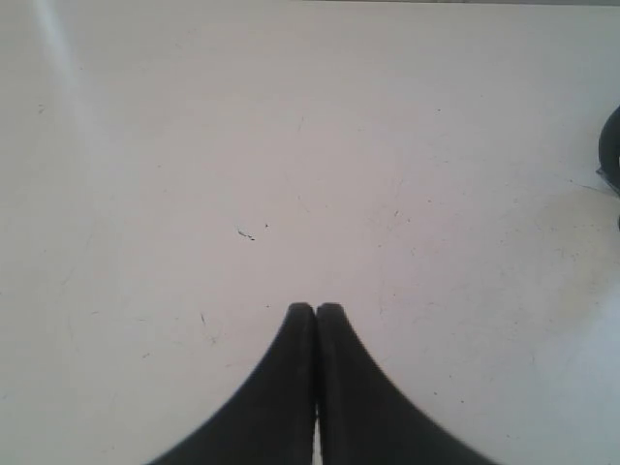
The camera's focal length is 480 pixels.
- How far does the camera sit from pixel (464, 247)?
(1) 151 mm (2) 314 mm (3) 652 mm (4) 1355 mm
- (2) 314 mm
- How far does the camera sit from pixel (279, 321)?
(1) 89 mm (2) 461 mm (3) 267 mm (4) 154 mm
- (3) 267 mm
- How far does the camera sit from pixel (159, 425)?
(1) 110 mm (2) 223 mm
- (2) 223 mm
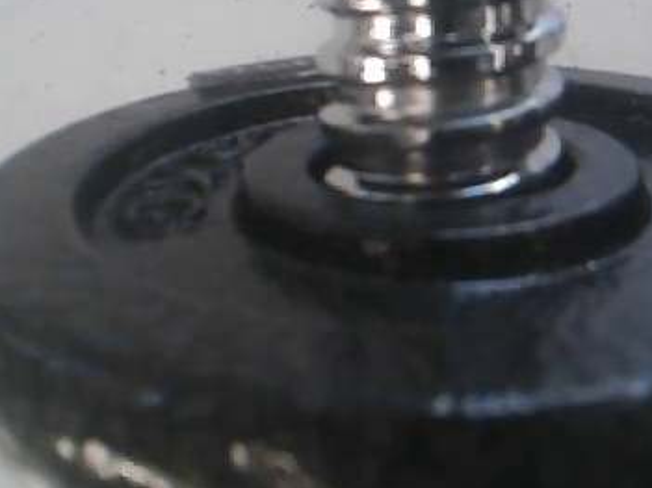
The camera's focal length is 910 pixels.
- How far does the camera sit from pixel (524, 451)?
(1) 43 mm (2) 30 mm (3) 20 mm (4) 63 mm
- (4) 63 mm
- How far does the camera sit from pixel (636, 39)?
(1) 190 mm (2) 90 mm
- (1) 190 mm
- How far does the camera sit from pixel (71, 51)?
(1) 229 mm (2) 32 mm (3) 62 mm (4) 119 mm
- (1) 229 mm
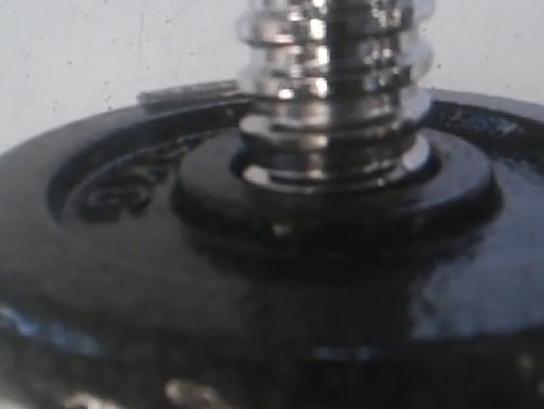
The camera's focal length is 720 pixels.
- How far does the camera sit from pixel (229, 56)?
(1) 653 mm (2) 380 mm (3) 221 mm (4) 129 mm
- (3) 221 mm
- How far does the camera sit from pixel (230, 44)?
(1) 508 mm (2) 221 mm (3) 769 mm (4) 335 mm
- (2) 221 mm
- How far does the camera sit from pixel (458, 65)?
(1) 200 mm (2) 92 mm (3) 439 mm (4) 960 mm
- (1) 200 mm
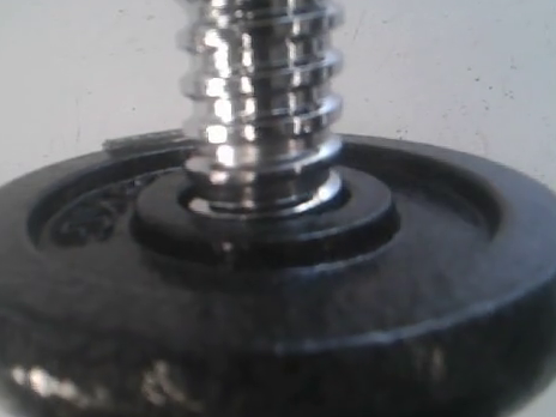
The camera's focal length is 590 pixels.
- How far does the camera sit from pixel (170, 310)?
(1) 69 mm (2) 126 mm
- (1) 69 mm
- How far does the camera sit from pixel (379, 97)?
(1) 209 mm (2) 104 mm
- (1) 209 mm
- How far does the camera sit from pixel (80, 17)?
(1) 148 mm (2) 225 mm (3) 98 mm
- (2) 225 mm
